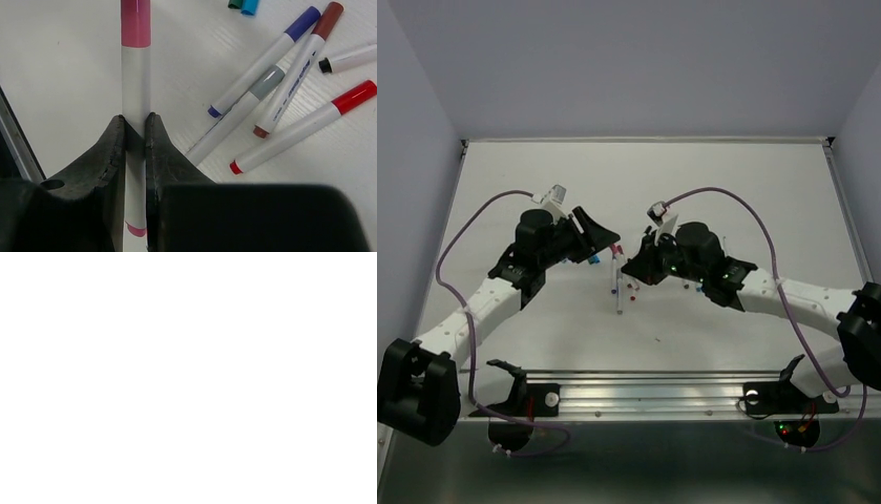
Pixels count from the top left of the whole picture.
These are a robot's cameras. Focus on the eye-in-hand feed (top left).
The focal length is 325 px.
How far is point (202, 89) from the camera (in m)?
0.298
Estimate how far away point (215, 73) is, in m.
0.295
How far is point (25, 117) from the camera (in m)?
0.405
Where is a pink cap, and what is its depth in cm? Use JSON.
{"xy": [136, 20], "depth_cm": 13.0}
